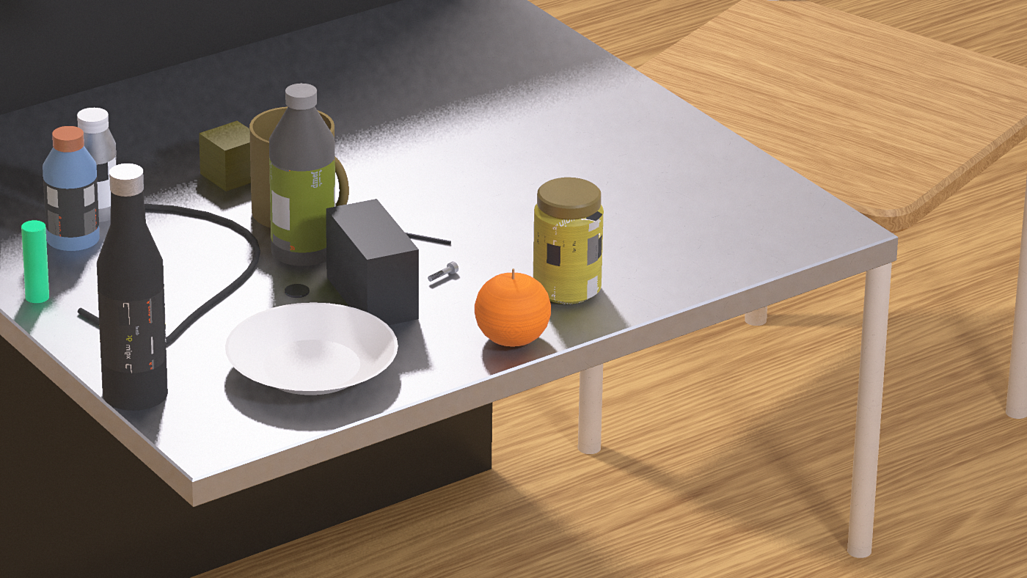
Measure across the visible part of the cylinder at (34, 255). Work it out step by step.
Actual size ≈ 8.1 cm
Opposite edges: (33, 220), (37, 302)
Size in the image = sqrt((37 - 33)^2 + (302 - 220)^2) = 82 px
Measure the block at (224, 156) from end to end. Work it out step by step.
Actual size ≈ 6.9 cm
Opposite edges: (224, 125), (226, 191)
Size in the image = sqrt((226 - 224)^2 + (191 - 125)^2) = 66 px
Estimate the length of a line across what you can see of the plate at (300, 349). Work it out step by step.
Actual size ≈ 15.9 cm
Opposite edges: (225, 349), (397, 349)
Size in the image = 397 - 225 = 172 px
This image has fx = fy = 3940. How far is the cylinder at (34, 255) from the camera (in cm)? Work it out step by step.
Distance = focal length * actual size / size in the image = 3940 * 8.1 / 82 = 389.2 cm
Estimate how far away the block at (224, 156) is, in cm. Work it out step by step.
Distance = focal length * actual size / size in the image = 3940 * 6.9 / 66 = 411.9 cm
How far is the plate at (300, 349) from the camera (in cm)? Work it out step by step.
Distance = focal length * actual size / size in the image = 3940 * 15.9 / 172 = 364.2 cm
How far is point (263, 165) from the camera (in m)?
3.854
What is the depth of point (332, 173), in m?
3.793
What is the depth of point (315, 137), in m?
3.762
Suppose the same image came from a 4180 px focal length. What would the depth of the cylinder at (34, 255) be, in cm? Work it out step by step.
Distance = focal length * actual size / size in the image = 4180 * 8.1 / 82 = 412.9 cm
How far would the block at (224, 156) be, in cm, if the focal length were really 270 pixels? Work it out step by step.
Distance = focal length * actual size / size in the image = 270 * 6.9 / 66 = 28.2 cm
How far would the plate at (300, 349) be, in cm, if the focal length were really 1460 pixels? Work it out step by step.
Distance = focal length * actual size / size in the image = 1460 * 15.9 / 172 = 135.0 cm
